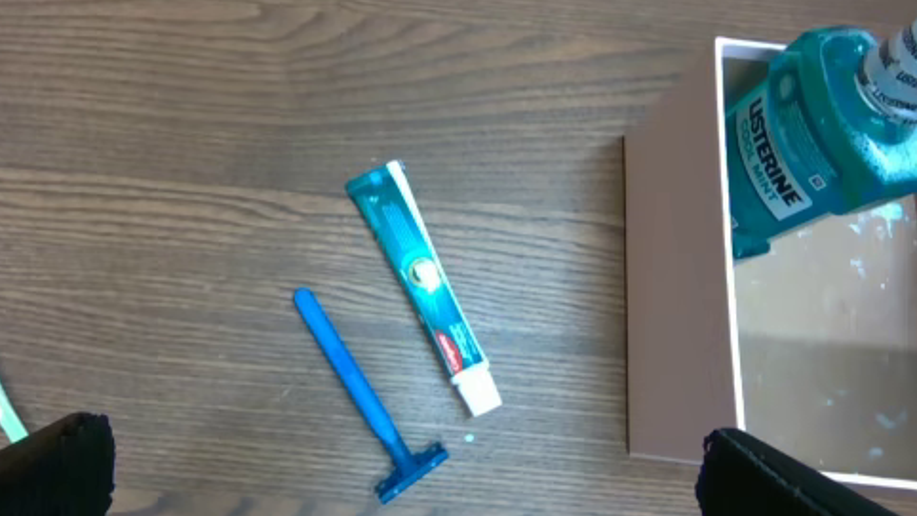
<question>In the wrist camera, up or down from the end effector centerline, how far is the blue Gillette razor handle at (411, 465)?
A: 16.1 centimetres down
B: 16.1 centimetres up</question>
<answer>A</answer>
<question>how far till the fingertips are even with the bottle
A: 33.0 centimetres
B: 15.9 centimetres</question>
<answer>B</answer>
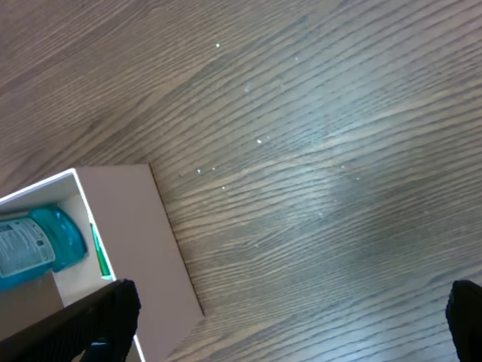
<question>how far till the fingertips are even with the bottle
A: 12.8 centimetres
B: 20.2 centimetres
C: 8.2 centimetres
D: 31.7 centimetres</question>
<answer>B</answer>
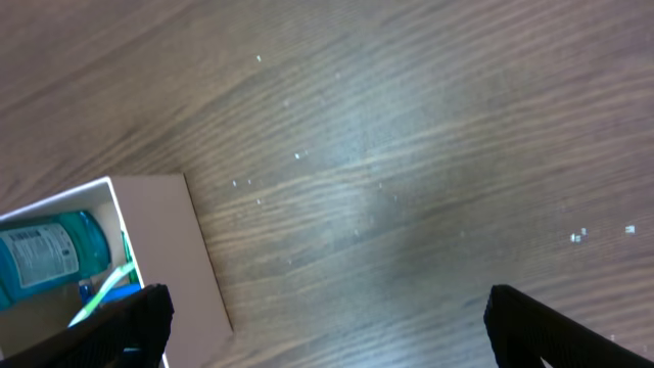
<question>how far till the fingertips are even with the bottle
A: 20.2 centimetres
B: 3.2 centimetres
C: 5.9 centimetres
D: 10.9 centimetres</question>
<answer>A</answer>
